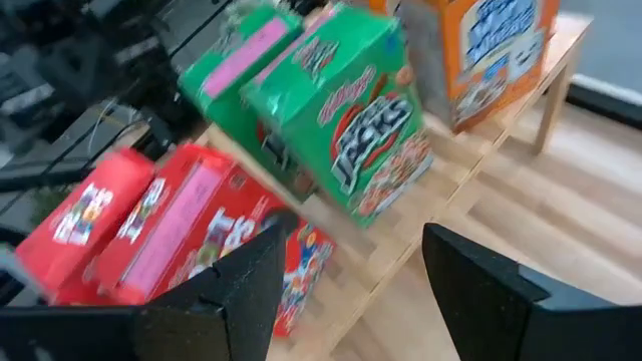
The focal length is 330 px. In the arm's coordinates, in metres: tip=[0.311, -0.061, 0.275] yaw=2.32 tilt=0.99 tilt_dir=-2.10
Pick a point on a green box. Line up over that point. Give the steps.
Green box: at (333, 96)
Going straight down, the gripper lands at: (450, 337)
Error right in the image ~ -0.009 m
Error up in the image ~ 0.068 m
Image right, in the arm's axes = (cos(yaw), sin(yaw)) = (cos(2.32), sin(2.32)) = (-0.681, 0.732)
Image up, in the arm's axes = (-sin(yaw), cos(yaw)) = (-0.732, -0.681)
Move = error right * image right + error up * image up = -0.009 * (-0.681, 0.732) + 0.068 * (-0.732, -0.681) = (-0.044, -0.053) m
New position = tip + move = (0.311, -0.061) + (-0.044, -0.053) = (0.267, -0.114) m
Length of the move = sqrt((-0.044)**2 + (-0.053)**2) = 0.069 m
Lined up before moving (within 0.02 m)? 0.069 >= 0.02, so no
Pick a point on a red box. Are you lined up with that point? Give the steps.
Red box: at (61, 247)
Going straight down, the gripper lands at: (450, 337)
Error right in the image ~ -0.138 m
Error up in the image ~ 0.010 m
Image right, in the arm's axes = (cos(yaw), sin(yaw)) = (cos(2.32), sin(2.32)) = (-0.681, 0.732)
Image up, in the arm's axes = (-sin(yaw), cos(yaw)) = (-0.732, -0.681)
Move = error right * image right + error up * image up = -0.138 * (-0.681, 0.732) + 0.010 * (-0.732, -0.681) = (0.087, -0.108) m
New position = tip + move = (0.311, -0.061) + (0.087, -0.108) = (0.398, -0.169) m
Length of the move = sqrt(0.087**2 + (-0.108)**2) = 0.139 m
Lined up (within 0.02 m)? 0.139 >= 0.02, so no
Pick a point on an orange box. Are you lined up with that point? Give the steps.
Orange box: at (477, 39)
Going straight down, the gripper lands at: (450, 337)
Error right in the image ~ 0.062 m
Error up in the image ~ 0.115 m
Image right, in the arm's axes = (cos(yaw), sin(yaw)) = (cos(2.32), sin(2.32)) = (-0.681, 0.732)
Image up, in the arm's axes = (-sin(yaw), cos(yaw)) = (-0.732, -0.681)
Move = error right * image right + error up * image up = 0.062 * (-0.681, 0.732) + 0.115 * (-0.732, -0.681) = (-0.126, -0.033) m
New position = tip + move = (0.311, -0.061) + (-0.126, -0.033) = (0.185, -0.094) m
Length of the move = sqrt((-0.126)**2 + (-0.033)**2) = 0.130 m
Lined up (within 0.02 m)? 0.130 >= 0.02, so no
